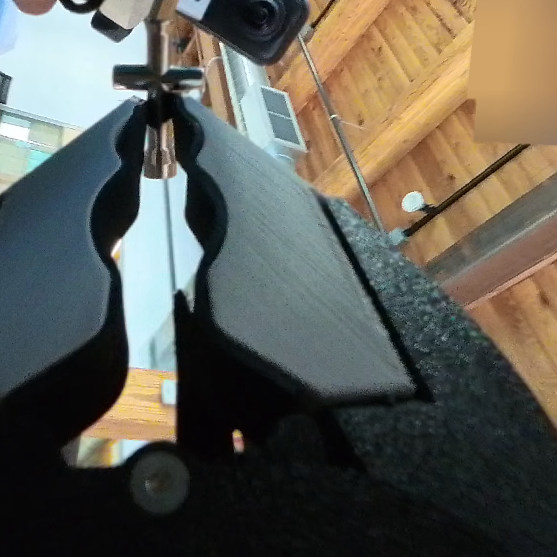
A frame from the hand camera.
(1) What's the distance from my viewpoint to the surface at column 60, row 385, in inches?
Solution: 2.7in
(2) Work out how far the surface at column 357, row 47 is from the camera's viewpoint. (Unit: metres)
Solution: 4.169m
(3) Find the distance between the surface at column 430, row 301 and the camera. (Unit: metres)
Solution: 0.085m
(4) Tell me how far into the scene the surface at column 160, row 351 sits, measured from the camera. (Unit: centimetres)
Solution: 436.8cm
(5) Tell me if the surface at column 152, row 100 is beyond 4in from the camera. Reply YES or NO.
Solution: YES
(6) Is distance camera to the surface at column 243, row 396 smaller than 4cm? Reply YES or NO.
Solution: NO
